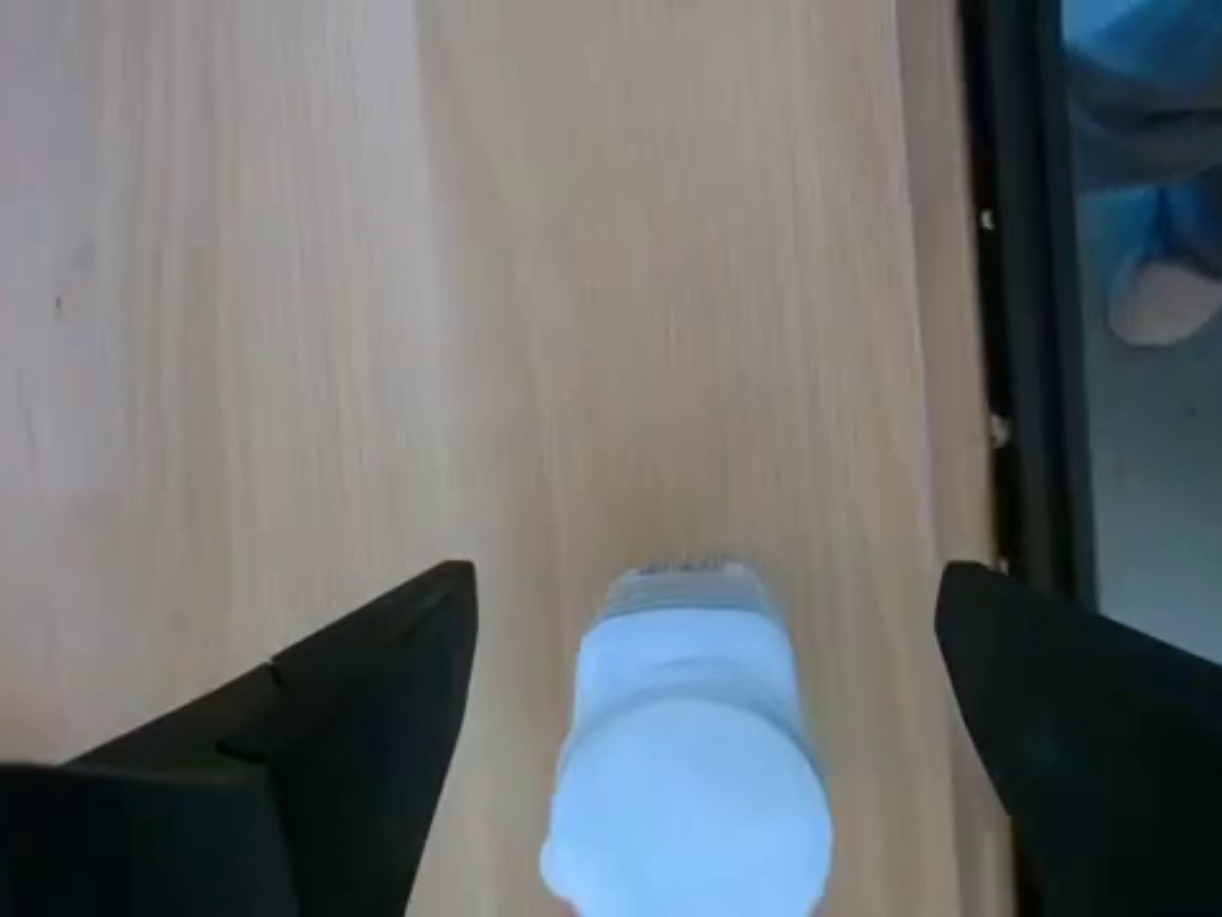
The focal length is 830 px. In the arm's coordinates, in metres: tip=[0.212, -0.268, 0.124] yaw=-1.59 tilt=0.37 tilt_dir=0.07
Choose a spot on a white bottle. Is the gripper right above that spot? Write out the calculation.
White bottle: pixel (686, 780)
Going straight down, the gripper lands at: (689, 564)
Error right in the image ≈ -0.003 m
Error up in the image ≈ -0.024 m
Image right, in the arm's axes = (cos(yaw), sin(yaw)) = (cos(-1.59), sin(-1.59)) = (-0.019, -1.000)
Image up, in the arm's axes = (-sin(yaw), cos(yaw)) = (1.000, -0.019)
Move = error right * image right + error up * image up = -0.003 * (-0.019, -1.000) + (-0.024) * (1.000, -0.019) = (-0.024, 0.003) m
Goal = tip + move = (0.212, -0.268) + (-0.024, 0.003) = (0.188, -0.265) m
Length of the move = sqrt((-0.024)^2 + 0.003^2) = 0.024 m
Lined up (within 0.02 m)? 0.024 >= 0.02, so no
